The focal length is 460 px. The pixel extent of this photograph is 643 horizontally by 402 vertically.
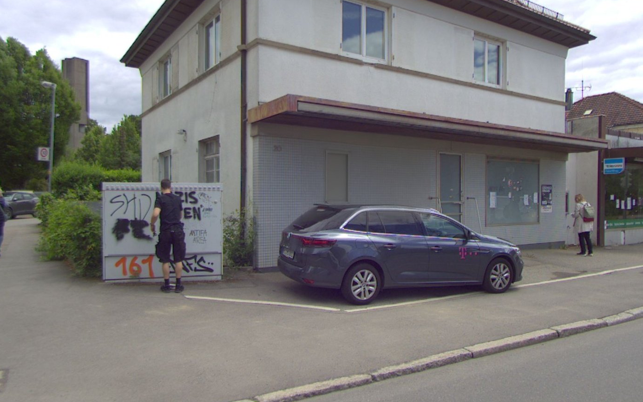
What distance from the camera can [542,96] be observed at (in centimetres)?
1458

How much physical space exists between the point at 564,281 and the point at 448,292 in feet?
9.01

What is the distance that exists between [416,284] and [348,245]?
148cm

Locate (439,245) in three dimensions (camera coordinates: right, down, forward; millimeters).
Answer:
(1930, 696, 7598)

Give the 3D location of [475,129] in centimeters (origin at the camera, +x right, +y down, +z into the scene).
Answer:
(357, -159, 1075)

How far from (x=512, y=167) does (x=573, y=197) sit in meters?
2.01

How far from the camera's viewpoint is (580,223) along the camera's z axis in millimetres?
13543

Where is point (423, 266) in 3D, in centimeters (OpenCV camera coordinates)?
(163, 100, 743)

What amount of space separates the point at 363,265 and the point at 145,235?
3.73 m

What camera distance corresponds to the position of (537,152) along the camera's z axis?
14.3 meters

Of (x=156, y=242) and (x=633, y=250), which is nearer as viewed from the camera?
(x=156, y=242)

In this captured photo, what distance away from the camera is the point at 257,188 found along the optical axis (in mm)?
8936

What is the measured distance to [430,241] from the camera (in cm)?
757

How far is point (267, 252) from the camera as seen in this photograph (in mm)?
9044

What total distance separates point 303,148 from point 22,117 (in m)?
32.8

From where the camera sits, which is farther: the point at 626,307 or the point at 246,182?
the point at 246,182

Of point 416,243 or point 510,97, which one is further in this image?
point 510,97

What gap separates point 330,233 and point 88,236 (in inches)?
178

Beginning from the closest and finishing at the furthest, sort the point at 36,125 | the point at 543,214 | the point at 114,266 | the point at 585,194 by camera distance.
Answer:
1. the point at 114,266
2. the point at 543,214
3. the point at 585,194
4. the point at 36,125

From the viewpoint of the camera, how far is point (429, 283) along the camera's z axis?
7555 millimetres

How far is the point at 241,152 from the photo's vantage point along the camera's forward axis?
9336 mm

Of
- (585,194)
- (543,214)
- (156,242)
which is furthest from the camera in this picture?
(585,194)

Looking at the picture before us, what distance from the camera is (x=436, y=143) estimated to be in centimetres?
1174
